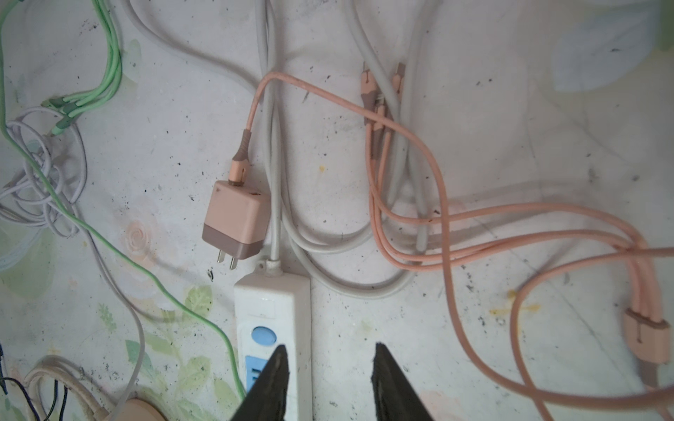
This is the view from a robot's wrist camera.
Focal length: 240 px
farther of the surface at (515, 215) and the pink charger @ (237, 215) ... The pink charger @ (237, 215).
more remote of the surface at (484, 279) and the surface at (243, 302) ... The surface at (243, 302).
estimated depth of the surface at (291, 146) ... 17.7 centimeters.
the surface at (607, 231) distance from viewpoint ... 12.7 centimeters.
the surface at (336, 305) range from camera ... 18.1 centimeters.
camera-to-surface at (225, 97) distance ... 18.9 centimeters.
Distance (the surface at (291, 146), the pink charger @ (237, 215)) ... 6.1 centimeters.
